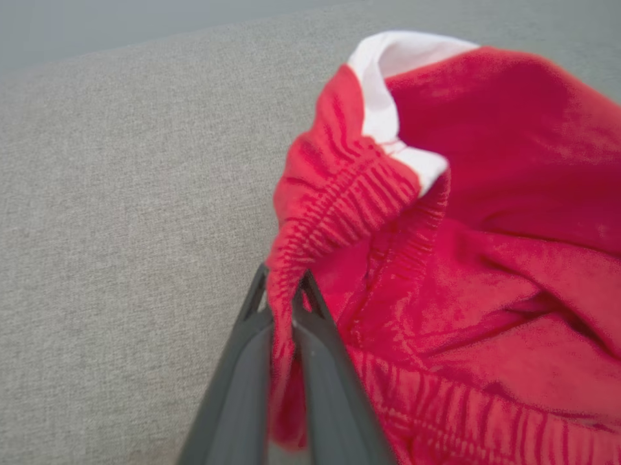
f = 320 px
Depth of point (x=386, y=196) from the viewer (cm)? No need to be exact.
Its depth is about 9 centimeters.

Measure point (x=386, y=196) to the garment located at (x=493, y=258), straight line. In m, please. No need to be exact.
~0.08 meters

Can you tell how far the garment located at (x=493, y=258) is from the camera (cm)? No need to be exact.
That's 14 centimeters.

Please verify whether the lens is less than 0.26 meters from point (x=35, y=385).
yep

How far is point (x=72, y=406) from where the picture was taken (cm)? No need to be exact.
I'd say 12 centimeters.

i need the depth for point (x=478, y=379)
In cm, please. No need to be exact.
About 12 centimeters from the camera.

